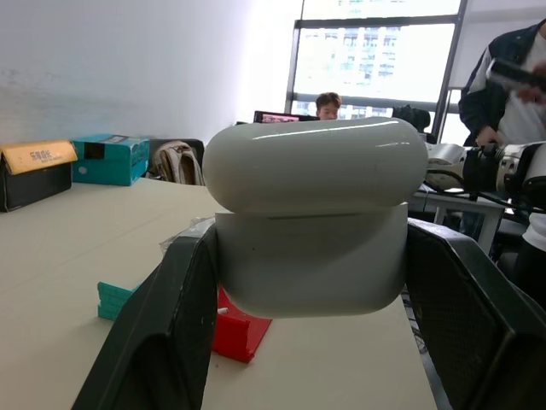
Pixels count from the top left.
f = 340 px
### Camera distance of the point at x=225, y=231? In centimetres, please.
9.1 centimetres

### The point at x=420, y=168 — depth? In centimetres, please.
7.7 centimetres

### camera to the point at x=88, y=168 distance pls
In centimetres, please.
79.7 centimetres

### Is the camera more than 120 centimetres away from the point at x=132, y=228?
no

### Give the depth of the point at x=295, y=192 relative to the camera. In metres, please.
0.078 metres

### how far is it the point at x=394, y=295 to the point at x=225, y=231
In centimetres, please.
4.8 centimetres

